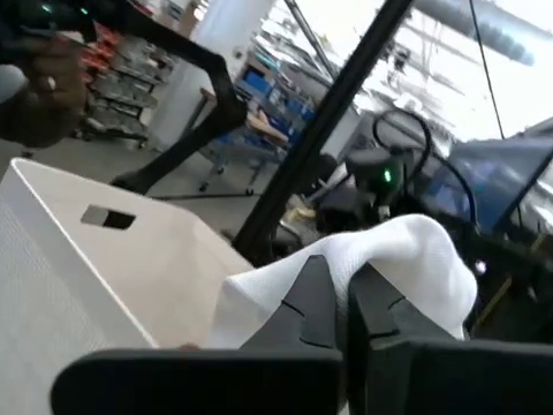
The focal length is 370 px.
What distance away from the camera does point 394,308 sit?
71 millimetres

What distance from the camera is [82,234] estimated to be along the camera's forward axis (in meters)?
0.435

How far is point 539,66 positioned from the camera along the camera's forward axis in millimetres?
3341

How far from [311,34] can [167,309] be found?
502.6 centimetres

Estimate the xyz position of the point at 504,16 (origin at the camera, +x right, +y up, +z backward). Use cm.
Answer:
(206.5, 173.3, -331.8)

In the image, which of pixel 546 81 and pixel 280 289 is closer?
pixel 280 289

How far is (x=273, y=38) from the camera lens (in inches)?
199.70

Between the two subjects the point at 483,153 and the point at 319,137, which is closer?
the point at 319,137

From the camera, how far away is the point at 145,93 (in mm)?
3929

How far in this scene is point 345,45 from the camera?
486.4 cm

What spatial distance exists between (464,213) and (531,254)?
0.475 metres

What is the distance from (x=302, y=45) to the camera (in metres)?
5.051

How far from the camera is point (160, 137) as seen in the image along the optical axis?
161.97 inches

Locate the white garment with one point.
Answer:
[402, 259]

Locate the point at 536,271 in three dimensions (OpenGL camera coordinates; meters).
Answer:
(0.348, -0.086, -0.487)

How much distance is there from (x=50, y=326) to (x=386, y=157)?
0.357 m

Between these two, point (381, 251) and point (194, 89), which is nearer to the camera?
point (381, 251)

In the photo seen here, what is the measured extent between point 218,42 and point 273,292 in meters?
4.761
